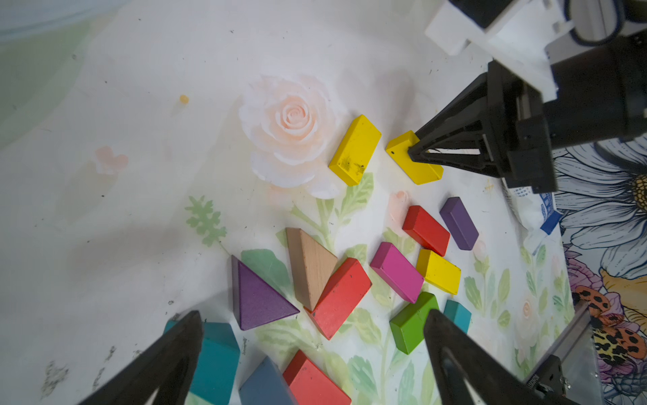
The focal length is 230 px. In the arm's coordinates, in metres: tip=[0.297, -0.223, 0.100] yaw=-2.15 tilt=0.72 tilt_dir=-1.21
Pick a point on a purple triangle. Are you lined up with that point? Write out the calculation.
Purple triangle: pixel (261, 305)
Going straight down, the gripper lands at: (272, 284)
Gap right in the image ≈ -0.008 m
Gap up in the image ≈ -0.012 m
Image right, in the arm's axes = (cos(yaw), sin(yaw)) = (cos(-2.15), sin(-2.15)) = (-0.547, -0.837)
Image up, in the arm's axes = (-sin(yaw), cos(yaw)) = (0.837, -0.547)
Move = gap right × image right + gap up × image up = -0.008 × (-0.547, -0.837) + (-0.012) × (0.837, -0.547) = (-0.006, 0.013) m
New position = tip + move = (0.297, -0.223) + (-0.006, 0.013) = (0.291, -0.210) m
Distance to move = √((-0.006)² + 0.013²) = 0.014 m
Lined up (within 0.02 m)? 0.014 < 0.02, so yes
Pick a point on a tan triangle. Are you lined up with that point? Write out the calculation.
Tan triangle: pixel (313, 262)
Going straight down, the gripper lands at: (272, 284)
Gap right in the image ≈ 0.031 m
Gap up in the image ≈ 0.011 m
Image right, in the arm's axes = (cos(yaw), sin(yaw)) = (cos(-2.15), sin(-2.15)) = (-0.547, -0.837)
Image up, in the arm's axes = (-sin(yaw), cos(yaw)) = (0.837, -0.547)
Move = gap right × image right + gap up × image up = 0.031 × (-0.547, -0.837) + 0.011 × (0.837, -0.547) = (-0.008, -0.032) m
New position = tip + move = (0.297, -0.223) + (-0.008, -0.032) = (0.289, -0.255) m
Distance to move = √((-0.008)² + (-0.032)²) = 0.033 m
Lined up (within 0.02 m)? 0.033 ≥ 0.02, so no
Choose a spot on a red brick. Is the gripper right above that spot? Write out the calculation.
Red brick: pixel (421, 226)
Going straight down, the gripper lands at: (272, 284)
Gap right in the image ≈ 0.174 m
Gap up in the image ≈ 0.031 m
Image right, in the arm's axes = (cos(yaw), sin(yaw)) = (cos(-2.15), sin(-2.15)) = (-0.547, -0.837)
Image up, in the arm's axes = (-sin(yaw), cos(yaw)) = (0.837, -0.547)
Move = gap right × image right + gap up × image up = 0.174 × (-0.547, -0.837) + 0.031 × (0.837, -0.547) = (-0.069, -0.163) m
New position = tip + move = (0.297, -0.223) + (-0.069, -0.163) = (0.228, -0.386) m
Distance to move = √((-0.069)² + (-0.163)²) = 0.177 m
Lined up (within 0.02 m)? 0.177 ≥ 0.02, so no
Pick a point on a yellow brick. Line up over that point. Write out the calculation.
Yellow brick: pixel (358, 145)
Going straight down, the gripper lands at: (272, 284)
Gap right in the image ≈ 0.088 m
Gap up in the image ≈ 0.107 m
Image right, in the arm's axes = (cos(yaw), sin(yaw)) = (cos(-2.15), sin(-2.15)) = (-0.547, -0.837)
Image up, in the arm's axes = (-sin(yaw), cos(yaw)) = (0.837, -0.547)
Move = gap right × image right + gap up × image up = 0.088 × (-0.547, -0.837) + 0.107 × (0.837, -0.547) = (0.041, -0.132) m
New position = tip + move = (0.297, -0.223) + (0.041, -0.132) = (0.338, -0.355) m
Distance to move = √(0.041² + (-0.132)²) = 0.138 m
Lined up to begin with (within 0.02 m)? 0.138 ≥ 0.02, so no
